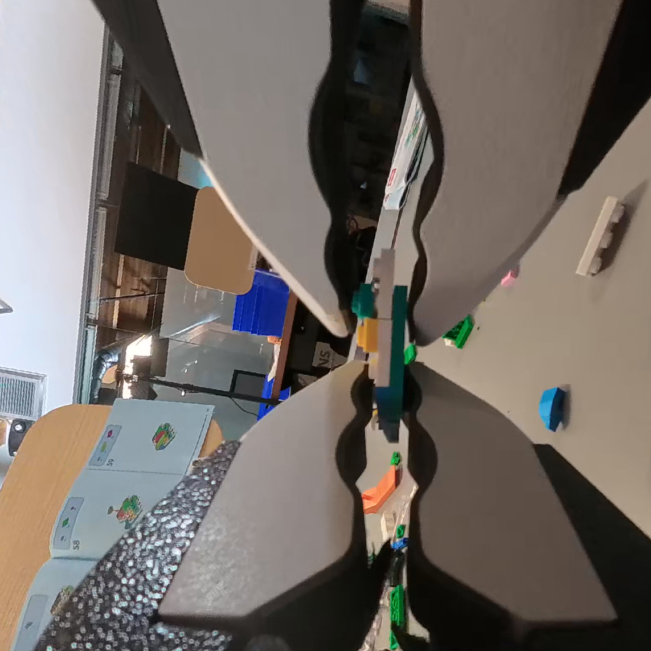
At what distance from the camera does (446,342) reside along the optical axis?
27.1 cm

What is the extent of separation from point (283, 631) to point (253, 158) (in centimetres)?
7.9

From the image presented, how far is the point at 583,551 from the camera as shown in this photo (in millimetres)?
63

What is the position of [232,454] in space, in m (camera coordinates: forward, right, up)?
(0.092, -0.018, -0.027)

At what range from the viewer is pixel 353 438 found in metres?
0.100

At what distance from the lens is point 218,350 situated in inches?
160.80

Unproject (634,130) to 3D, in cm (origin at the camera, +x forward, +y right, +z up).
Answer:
(14.9, 10.1, 6.1)

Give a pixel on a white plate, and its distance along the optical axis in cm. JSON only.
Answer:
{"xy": [601, 238], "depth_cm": 14.2}

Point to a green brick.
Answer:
(459,330)

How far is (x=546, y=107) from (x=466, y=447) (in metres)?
0.060

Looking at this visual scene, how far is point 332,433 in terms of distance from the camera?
9.5cm

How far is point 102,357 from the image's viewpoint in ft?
14.163

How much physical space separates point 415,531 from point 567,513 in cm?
2.7

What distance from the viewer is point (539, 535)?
67 mm

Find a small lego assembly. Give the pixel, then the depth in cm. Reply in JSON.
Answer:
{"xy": [394, 315], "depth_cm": 10.9}

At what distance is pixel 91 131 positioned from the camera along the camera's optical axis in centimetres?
388.4
